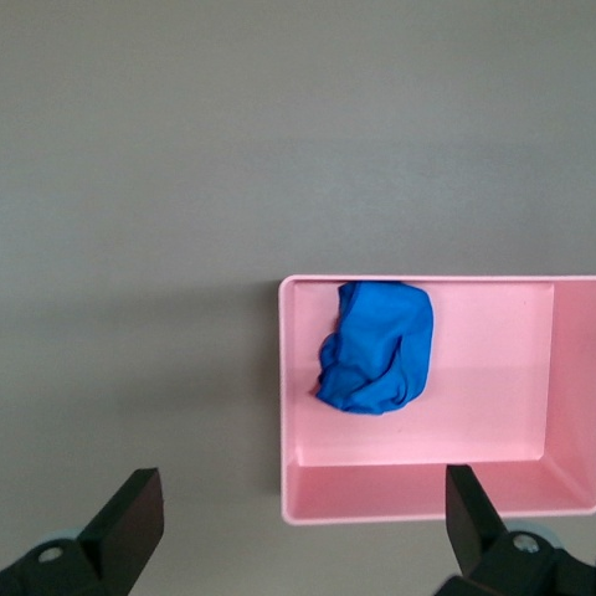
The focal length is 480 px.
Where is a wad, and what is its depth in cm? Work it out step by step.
Position in the image: (375, 348)
Endpoints: (324, 342), (429, 353)
Apparent span = sqrt((429 - 324)^2 + (353 - 342)^2) = 106 px
Actual span ≈ 11.7 cm
Depth = focal length * actual span / apparent span = 480 * 11.7 / 106 = 53.0 cm
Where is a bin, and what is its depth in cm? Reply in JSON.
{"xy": [575, 373], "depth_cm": 51.9}
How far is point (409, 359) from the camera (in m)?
0.529
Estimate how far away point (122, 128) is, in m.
0.503
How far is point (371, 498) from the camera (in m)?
0.506
